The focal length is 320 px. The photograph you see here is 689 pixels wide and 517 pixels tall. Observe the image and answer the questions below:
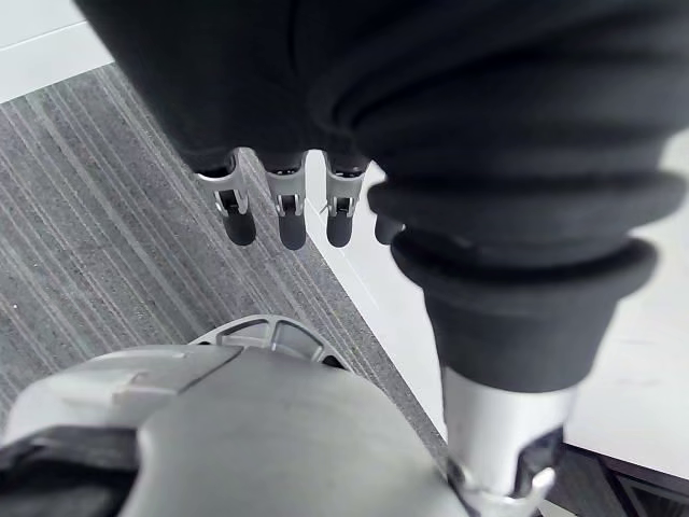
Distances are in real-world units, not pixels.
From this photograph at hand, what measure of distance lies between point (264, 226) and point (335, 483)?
516 millimetres

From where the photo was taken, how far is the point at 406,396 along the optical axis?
637 millimetres

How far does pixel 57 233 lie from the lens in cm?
45.3

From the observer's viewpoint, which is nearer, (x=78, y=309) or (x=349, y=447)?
(x=349, y=447)

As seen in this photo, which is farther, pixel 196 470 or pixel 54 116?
pixel 54 116

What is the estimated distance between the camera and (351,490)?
0.073 metres

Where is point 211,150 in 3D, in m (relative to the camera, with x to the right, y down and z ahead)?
(-0.043, -0.036, 0.099)

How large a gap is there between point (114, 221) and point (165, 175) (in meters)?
0.100

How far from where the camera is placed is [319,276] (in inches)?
23.10

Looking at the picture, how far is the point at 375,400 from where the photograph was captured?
4.22 inches

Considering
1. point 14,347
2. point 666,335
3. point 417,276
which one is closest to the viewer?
point 417,276

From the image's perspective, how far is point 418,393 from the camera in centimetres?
63.3

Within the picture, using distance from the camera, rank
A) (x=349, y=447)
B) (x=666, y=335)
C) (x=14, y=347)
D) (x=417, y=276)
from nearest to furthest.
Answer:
(x=417, y=276), (x=349, y=447), (x=666, y=335), (x=14, y=347)

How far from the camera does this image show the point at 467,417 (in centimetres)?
6.5

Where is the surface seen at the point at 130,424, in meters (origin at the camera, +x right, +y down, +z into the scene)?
(-0.059, 0.042, 0.086)

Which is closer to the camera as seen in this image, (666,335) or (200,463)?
(200,463)

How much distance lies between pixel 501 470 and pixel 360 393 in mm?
50

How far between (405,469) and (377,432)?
0.013 metres

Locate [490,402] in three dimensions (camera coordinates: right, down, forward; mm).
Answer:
(25, 25, 61)

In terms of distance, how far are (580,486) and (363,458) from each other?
49.5 cm

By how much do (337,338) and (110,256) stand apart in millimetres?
375

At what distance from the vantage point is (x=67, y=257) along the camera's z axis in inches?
17.93

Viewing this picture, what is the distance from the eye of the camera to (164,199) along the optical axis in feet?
1.648
